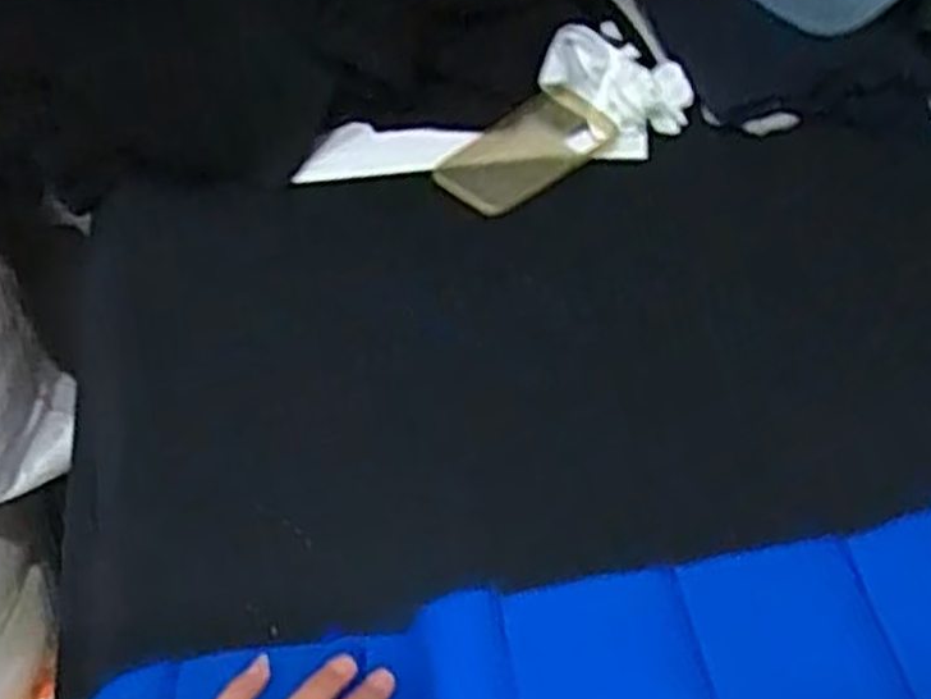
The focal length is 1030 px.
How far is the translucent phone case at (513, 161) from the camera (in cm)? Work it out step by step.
Edges: (457, 200), (594, 107)
True size ≈ 14.3 cm
Size in the image = sqrt((594 - 457)^2 + (200 - 107)^2) = 166 px
Distance from the camera = focal length * true size / size in the image = 1030 * 14.3 / 166 = 88.7 cm
